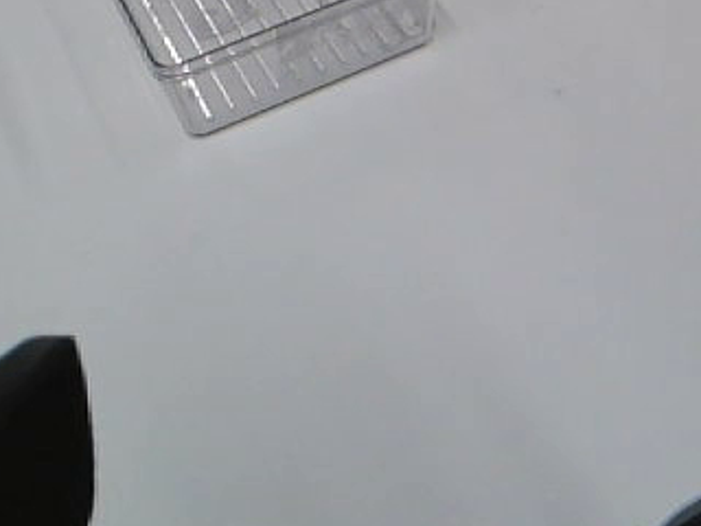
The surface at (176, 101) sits 459 mm from the camera.
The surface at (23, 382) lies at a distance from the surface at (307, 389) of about 295 mm.
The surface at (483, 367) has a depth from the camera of 399 mm.
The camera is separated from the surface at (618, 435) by 380 mm.
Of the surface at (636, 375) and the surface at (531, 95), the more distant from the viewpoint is the surface at (531, 95).
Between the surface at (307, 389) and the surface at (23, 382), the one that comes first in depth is the surface at (23, 382).
